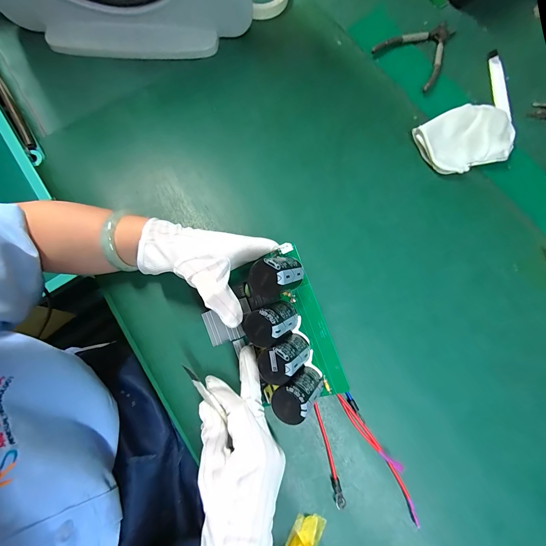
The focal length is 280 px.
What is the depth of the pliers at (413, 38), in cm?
44.4
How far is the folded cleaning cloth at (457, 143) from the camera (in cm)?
39.5
